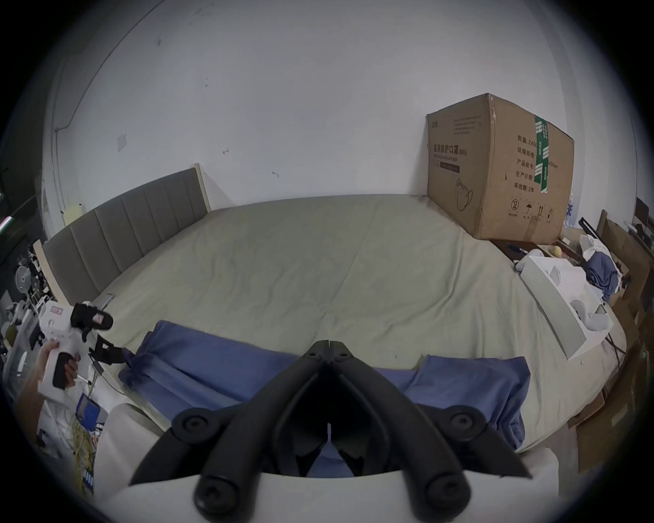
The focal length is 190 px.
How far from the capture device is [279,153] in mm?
1046

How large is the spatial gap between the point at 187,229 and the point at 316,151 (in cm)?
88.8

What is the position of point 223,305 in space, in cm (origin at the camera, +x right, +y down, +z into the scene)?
(-22.2, 9.5, 37.6)

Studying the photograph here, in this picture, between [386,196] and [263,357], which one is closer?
[263,357]

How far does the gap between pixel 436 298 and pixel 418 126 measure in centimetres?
103.4

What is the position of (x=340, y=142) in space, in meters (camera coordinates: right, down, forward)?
(0.081, -0.684, 0.978)

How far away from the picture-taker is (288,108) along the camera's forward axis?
89.2 centimetres

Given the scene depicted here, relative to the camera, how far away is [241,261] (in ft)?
1.752

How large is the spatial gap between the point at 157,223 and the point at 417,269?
1.253m

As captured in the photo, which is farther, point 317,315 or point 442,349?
point 317,315

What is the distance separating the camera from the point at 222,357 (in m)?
0.262

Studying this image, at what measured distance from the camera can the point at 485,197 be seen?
46.8 cm

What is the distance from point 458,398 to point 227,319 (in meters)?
0.398

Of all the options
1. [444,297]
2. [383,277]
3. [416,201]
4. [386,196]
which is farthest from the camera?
[386,196]

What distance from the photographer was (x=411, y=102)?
30.76 inches

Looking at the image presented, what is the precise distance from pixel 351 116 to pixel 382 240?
32.21 inches

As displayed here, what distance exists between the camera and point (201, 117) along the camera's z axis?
0.915 metres

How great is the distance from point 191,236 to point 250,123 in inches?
30.61

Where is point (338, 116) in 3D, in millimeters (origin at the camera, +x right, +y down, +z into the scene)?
(66, -816, 898)

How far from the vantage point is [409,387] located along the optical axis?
189mm

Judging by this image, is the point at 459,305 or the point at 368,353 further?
the point at 459,305

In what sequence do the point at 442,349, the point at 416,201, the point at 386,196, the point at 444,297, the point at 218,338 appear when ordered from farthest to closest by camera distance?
the point at 386,196, the point at 416,201, the point at 444,297, the point at 218,338, the point at 442,349

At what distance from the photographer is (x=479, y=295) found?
32.3 cm
